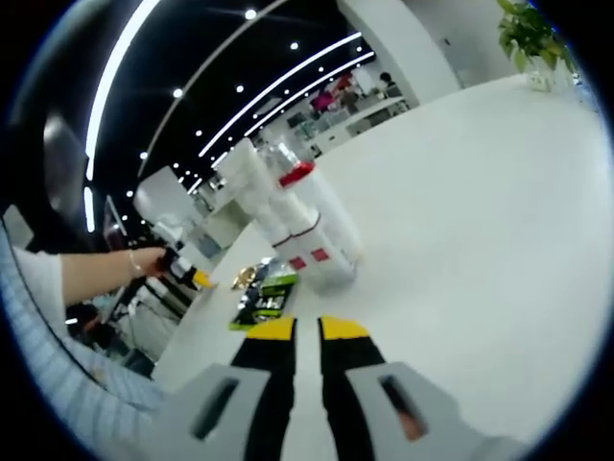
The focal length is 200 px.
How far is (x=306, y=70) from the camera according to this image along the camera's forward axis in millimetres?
4080

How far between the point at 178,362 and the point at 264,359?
36.8 cm

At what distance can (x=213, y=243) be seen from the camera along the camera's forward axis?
3764 millimetres

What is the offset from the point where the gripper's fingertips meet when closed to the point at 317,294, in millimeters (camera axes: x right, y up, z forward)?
(-1, -24, 104)

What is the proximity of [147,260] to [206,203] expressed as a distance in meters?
3.717

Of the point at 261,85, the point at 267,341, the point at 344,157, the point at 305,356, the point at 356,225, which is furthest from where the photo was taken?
the point at 261,85

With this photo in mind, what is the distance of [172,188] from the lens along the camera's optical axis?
3.529 m

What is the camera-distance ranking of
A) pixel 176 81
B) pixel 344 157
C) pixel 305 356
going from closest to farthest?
1. pixel 305 356
2. pixel 344 157
3. pixel 176 81

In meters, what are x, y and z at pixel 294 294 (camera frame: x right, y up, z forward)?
(-0.019, -0.088, 0.258)

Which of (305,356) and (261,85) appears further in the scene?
(261,85)

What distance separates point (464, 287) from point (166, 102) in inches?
145.82

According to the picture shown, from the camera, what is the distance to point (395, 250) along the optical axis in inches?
8.27

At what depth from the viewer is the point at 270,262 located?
1.208 feet

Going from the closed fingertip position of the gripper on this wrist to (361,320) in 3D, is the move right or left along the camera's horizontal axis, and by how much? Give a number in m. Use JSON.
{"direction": "right", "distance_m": 0.038}

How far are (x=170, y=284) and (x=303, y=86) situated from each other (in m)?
5.543

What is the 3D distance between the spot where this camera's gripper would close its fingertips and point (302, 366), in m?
0.082

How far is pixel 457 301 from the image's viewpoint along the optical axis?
11.9 centimetres

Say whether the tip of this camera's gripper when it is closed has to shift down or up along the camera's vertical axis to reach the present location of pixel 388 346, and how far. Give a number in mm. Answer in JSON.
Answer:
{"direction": "down", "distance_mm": 38}

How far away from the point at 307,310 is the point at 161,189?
4.516 meters

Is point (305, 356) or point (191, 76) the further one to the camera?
point (191, 76)

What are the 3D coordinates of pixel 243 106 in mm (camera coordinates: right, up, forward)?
(-1556, 2924, 3995)

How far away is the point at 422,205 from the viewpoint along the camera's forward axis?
23.8 cm

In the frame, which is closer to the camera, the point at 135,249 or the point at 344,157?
the point at 135,249

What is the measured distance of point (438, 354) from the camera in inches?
3.84

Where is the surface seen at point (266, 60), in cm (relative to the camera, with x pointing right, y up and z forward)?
(-80.8, 324.0, 279.8)

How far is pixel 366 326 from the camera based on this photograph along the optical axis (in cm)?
15.8

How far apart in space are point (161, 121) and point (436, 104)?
3.660 metres
